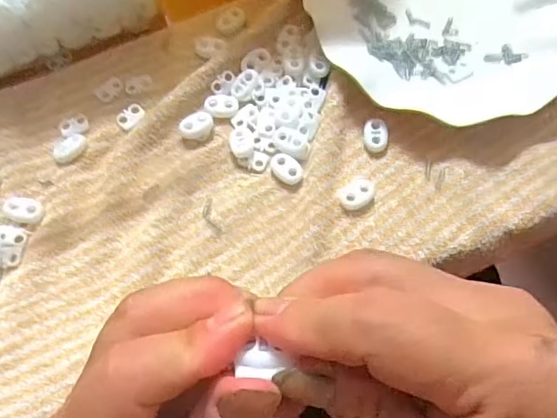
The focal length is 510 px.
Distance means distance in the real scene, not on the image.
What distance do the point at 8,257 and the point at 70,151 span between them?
0.07 meters

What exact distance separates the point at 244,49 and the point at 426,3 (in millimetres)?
136

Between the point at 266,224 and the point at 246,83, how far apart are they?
9.6 cm

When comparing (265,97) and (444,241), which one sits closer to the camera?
(444,241)

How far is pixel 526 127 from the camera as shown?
0.33 metres

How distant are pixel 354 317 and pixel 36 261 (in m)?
0.24

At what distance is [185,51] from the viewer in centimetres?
35.7

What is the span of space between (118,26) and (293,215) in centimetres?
17.5

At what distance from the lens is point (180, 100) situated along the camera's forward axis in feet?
1.09

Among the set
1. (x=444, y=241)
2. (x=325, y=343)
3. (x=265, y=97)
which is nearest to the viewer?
(x=325, y=343)

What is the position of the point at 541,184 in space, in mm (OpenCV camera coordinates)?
(164, -15, 318)

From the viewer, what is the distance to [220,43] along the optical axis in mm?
350

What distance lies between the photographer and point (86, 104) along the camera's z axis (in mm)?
341

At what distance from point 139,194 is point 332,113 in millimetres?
132

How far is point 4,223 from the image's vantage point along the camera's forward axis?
1.031ft

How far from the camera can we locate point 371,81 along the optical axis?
32.8 centimetres

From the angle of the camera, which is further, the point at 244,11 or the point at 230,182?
the point at 244,11

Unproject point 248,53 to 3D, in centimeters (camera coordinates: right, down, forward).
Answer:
(-2.0, -10.6, 34.7)

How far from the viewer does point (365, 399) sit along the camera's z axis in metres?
0.14

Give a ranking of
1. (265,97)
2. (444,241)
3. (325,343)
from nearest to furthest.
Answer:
(325,343)
(444,241)
(265,97)

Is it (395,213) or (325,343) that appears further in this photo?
(395,213)

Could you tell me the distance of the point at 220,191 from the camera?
12.55 inches

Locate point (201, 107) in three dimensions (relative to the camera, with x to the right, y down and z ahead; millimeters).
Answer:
(-51, -67, 337)
